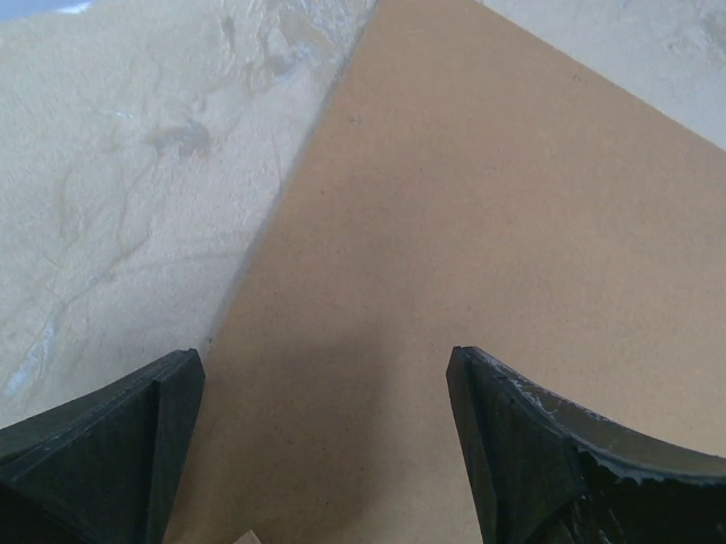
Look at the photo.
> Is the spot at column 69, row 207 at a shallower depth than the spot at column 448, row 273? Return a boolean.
true
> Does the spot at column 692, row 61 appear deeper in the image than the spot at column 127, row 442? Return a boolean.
true
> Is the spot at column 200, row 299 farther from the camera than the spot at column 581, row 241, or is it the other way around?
spot at column 581, row 241
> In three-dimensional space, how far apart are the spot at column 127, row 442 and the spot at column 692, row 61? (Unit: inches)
14.9
